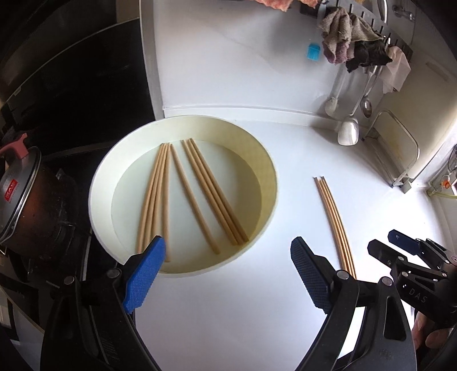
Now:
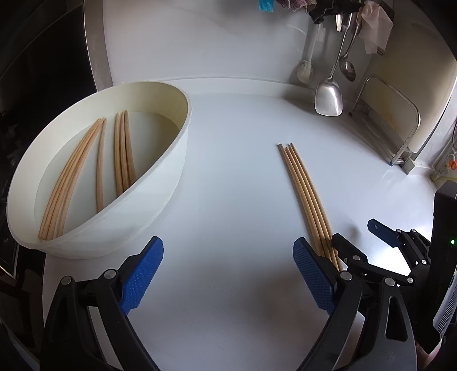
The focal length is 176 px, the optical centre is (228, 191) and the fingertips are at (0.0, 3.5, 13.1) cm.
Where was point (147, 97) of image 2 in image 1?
[213, 131]
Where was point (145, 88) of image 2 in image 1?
[211, 123]
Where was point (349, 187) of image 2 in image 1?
[361, 210]
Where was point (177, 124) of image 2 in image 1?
[244, 159]
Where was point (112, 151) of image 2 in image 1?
[194, 174]
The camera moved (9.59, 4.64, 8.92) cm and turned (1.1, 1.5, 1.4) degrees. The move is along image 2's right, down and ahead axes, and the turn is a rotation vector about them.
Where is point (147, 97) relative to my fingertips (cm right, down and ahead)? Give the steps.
In image 1: (213, 131)
Lens distortion: too large to triangulate
Estimated depth ≈ 23.9 cm
Right of the camera ≈ -13.5 cm
Down from the camera ≈ -15.6 cm
From the fingertips = (right, down, depth) − fingertips = (-13.5, -15.6, 23.9) − (0.0, 3.5, 13.1) = (-13.5, -19.1, 10.8) cm
Would closing now pinch that exact spot? no
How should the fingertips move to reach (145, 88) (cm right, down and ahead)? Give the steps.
In image 1: (211, 123)
Lens distortion: too large to triangulate
Estimated depth ≈ 22.7 cm
Right of the camera ≈ -13.6 cm
Down from the camera ≈ -16.8 cm
From the fingertips = (right, down, depth) − fingertips = (-13.6, -16.8, 22.7) − (0.0, 3.5, 13.1) = (-13.6, -20.3, 9.6) cm
Would closing now pinch that exact spot? no
